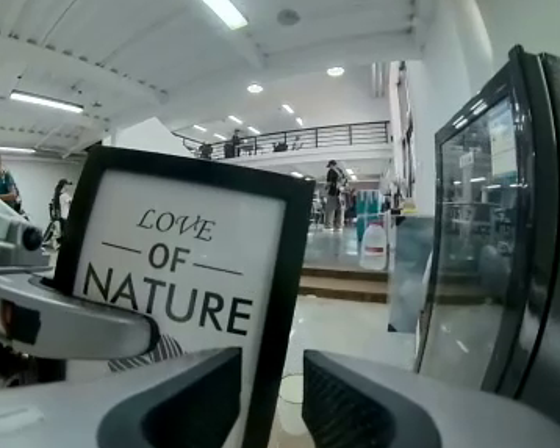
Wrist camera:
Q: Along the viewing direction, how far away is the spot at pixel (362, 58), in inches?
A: 96
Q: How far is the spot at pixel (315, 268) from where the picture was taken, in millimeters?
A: 2518
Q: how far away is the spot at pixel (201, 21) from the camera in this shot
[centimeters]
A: 207
